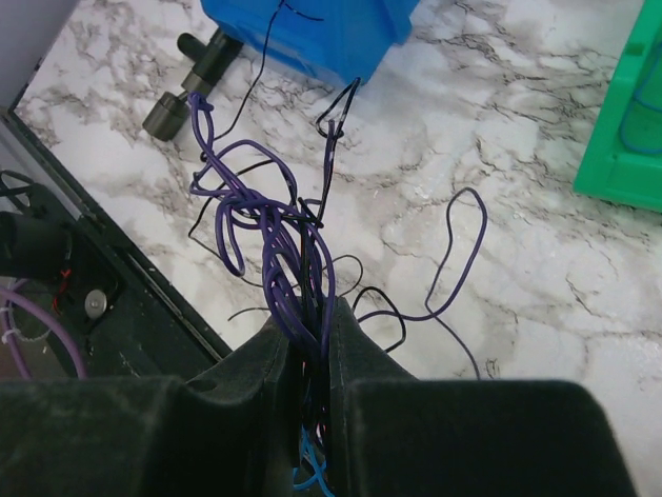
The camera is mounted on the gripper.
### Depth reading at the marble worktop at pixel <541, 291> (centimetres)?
26.2

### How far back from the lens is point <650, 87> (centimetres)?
25.4

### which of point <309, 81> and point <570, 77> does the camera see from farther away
point <309, 81>

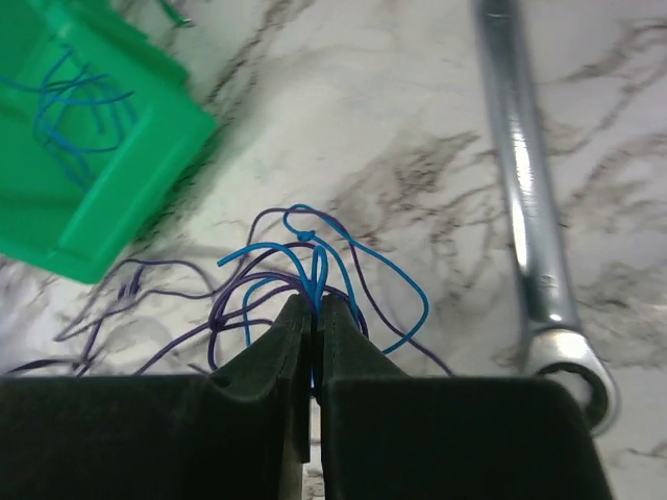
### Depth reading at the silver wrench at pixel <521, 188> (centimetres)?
17.0

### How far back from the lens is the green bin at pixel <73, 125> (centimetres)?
26.5

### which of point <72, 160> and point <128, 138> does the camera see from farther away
point <72, 160>

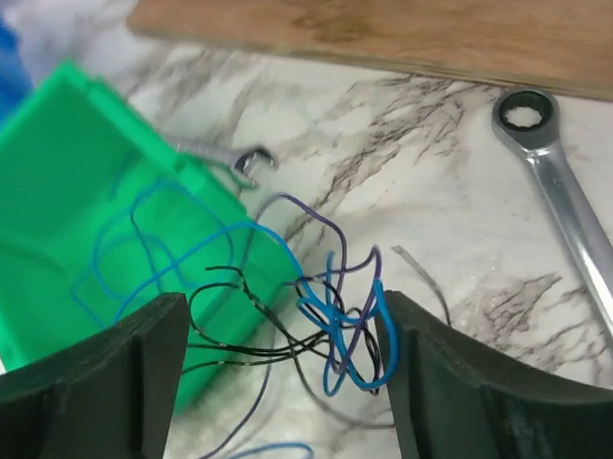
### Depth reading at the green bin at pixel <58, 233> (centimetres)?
30.9

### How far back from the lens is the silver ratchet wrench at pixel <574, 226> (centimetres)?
21.1

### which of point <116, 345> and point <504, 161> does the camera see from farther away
point <504, 161>

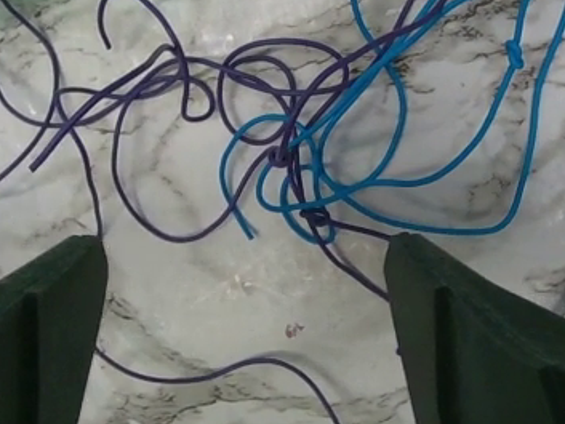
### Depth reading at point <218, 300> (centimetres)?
23.1

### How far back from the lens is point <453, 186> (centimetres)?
19.7

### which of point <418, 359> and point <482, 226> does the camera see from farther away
point <482, 226>

